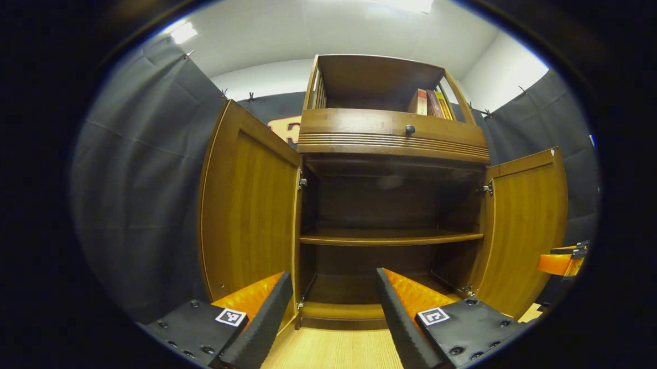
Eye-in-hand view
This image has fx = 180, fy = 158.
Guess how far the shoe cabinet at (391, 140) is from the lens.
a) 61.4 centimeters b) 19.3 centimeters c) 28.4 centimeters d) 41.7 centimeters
d) 41.7 centimeters
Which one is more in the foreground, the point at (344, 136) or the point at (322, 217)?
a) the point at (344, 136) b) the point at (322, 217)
a) the point at (344, 136)
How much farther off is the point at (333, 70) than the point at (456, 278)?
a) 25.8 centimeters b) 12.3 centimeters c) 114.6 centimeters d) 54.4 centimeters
a) 25.8 centimeters
